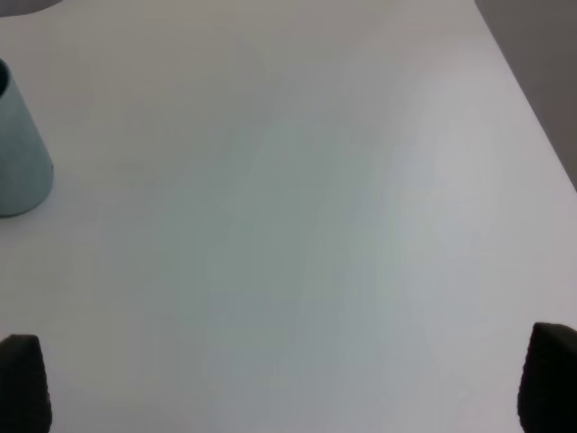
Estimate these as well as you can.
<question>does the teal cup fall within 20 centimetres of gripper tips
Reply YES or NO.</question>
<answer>NO.</answer>
